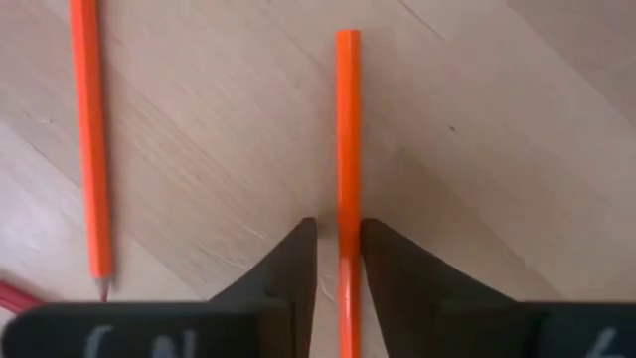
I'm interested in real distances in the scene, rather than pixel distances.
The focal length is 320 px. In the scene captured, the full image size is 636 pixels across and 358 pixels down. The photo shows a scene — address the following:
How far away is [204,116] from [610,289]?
0.428 feet

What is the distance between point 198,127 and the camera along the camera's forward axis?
0.314 feet

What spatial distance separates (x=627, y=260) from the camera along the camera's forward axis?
0.09 meters

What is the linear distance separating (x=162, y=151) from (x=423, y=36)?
8.3cm

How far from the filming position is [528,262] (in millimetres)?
94

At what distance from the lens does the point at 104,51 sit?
9.4cm

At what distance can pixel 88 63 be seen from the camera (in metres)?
0.09

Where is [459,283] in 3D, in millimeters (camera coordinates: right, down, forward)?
(27, 20, 61)

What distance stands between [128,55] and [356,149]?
0.07 meters

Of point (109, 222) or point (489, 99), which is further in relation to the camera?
point (109, 222)

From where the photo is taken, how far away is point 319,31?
0.283 ft

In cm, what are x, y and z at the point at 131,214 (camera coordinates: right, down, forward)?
(-6.2, 1.2, 10.5)

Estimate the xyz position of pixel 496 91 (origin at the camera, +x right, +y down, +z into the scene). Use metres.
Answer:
(0.047, -0.023, 0.085)

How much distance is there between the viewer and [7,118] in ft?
0.33

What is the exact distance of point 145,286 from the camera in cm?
11.1

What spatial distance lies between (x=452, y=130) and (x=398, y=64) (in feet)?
0.08

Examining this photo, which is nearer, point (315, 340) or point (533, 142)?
point (533, 142)

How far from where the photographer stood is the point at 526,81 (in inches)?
3.27

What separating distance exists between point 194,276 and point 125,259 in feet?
0.08

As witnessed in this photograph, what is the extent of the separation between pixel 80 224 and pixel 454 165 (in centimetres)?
12.3
